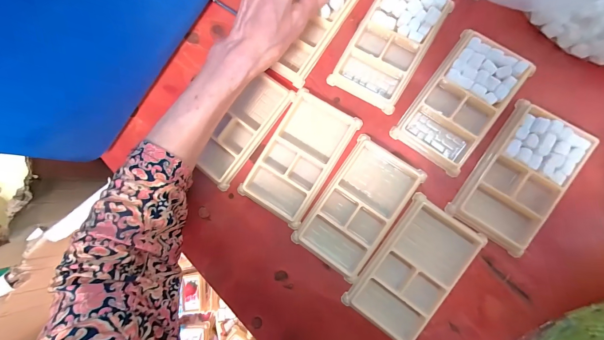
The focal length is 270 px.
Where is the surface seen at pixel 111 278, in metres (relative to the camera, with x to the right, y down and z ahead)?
(-0.138, 0.079, 0.195)

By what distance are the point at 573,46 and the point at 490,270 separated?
237 millimetres

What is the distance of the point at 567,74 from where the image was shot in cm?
27.0

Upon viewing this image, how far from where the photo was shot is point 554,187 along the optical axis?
0.256m

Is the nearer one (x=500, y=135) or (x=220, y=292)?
(x=500, y=135)

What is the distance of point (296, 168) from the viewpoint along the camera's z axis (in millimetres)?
301

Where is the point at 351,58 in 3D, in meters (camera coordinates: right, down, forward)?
(0.056, -0.125, 0.300)

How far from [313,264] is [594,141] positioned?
297 mm

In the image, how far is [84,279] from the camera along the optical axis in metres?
0.189

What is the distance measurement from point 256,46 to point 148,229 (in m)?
0.180

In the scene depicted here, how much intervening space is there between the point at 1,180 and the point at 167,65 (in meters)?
1.422

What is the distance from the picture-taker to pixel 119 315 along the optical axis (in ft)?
0.604

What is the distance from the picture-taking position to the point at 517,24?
0.280m

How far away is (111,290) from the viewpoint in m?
0.190

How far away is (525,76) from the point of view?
0.880ft

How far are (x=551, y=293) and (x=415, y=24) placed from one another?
29.9 cm

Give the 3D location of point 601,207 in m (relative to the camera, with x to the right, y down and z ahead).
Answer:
(0.290, 0.036, 0.259)

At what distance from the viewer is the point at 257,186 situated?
0.302m

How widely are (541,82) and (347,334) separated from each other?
0.332 m
